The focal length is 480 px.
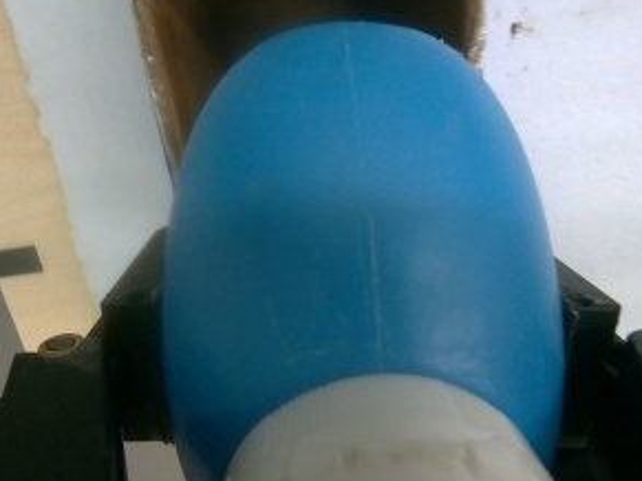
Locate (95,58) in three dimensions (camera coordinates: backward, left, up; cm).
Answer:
(-29.8, 14.5, 11.7)

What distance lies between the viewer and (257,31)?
0.950 feet

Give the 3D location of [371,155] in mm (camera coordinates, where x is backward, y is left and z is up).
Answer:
(-71, -7, 12)

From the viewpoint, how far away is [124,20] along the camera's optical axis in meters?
0.29

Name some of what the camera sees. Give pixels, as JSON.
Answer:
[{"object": "white cap", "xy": [389, 446]}]

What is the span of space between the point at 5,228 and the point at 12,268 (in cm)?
3.2

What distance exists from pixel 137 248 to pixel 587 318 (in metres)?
0.32

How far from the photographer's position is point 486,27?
296 millimetres

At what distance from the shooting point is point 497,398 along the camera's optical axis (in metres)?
0.07

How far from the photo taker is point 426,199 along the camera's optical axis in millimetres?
70

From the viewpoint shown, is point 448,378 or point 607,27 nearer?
point 448,378

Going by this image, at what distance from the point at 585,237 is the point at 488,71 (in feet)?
0.45

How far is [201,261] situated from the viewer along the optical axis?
0.233ft

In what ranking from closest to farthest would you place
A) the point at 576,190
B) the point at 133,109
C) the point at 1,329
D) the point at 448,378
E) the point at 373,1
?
the point at 448,378, the point at 373,1, the point at 133,109, the point at 576,190, the point at 1,329

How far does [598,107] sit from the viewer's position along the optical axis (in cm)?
31.7

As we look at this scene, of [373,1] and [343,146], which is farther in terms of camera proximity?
[373,1]

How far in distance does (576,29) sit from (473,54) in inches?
7.96

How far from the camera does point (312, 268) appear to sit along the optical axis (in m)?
0.07
